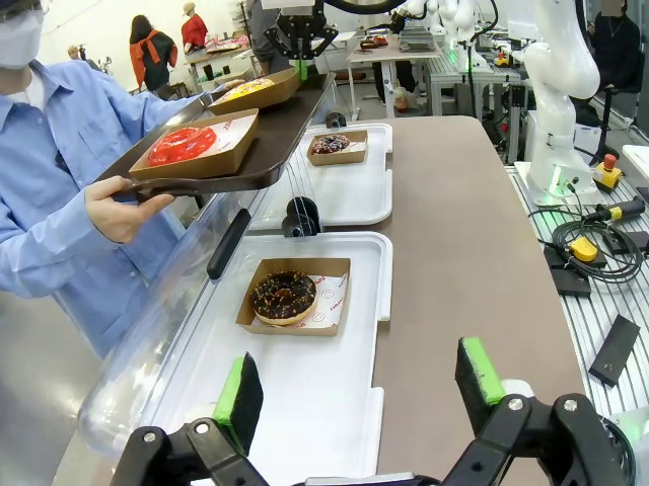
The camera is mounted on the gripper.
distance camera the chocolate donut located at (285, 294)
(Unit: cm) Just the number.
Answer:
51.4
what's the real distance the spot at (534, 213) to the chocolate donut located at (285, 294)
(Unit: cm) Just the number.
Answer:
68.4
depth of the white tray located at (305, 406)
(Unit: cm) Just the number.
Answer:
39.8
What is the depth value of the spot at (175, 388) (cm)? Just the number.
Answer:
44.2
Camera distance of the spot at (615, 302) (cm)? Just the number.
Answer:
57.5
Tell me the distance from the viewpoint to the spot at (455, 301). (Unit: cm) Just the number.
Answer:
48.9
